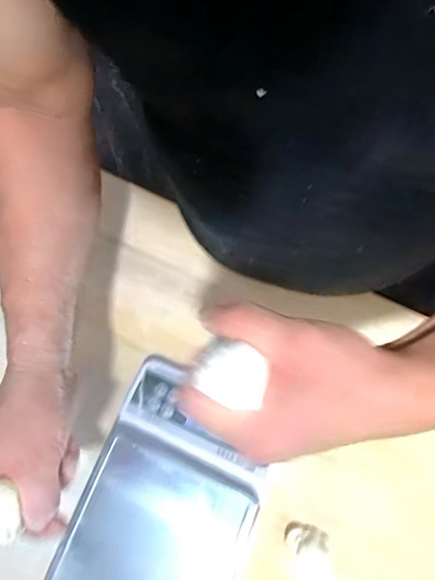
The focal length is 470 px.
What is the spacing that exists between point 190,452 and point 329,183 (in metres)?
0.293

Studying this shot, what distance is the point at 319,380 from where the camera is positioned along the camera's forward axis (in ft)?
0.750

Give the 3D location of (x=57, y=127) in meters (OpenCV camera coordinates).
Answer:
(-0.119, -0.121, 0.330)

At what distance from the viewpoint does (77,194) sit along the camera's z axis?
0.351 m

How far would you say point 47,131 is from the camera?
12.85 inches

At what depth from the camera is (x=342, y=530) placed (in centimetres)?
44.0

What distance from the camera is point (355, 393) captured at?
23.0 centimetres

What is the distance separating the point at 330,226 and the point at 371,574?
32.8cm

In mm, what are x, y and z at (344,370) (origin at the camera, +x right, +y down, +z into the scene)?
(60, 37, 231)

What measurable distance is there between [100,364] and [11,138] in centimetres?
25.8

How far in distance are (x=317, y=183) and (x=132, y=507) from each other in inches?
13.11

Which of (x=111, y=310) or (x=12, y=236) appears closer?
(x=12, y=236)

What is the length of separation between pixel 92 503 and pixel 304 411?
0.290 metres

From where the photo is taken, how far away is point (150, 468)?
439mm

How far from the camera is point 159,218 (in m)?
0.523

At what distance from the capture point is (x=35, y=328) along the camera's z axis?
322mm

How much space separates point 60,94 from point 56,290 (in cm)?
14.4

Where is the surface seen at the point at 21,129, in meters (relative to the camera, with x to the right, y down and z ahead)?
(-0.141, -0.116, 0.319)

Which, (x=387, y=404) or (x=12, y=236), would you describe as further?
(x=12, y=236)

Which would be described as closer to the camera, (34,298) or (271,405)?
(271,405)

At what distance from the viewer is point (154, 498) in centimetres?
43.4

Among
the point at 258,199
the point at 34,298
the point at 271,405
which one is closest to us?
the point at 271,405

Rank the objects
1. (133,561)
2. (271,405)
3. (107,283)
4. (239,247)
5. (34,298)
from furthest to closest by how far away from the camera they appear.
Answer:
1. (107,283)
2. (133,561)
3. (239,247)
4. (34,298)
5. (271,405)
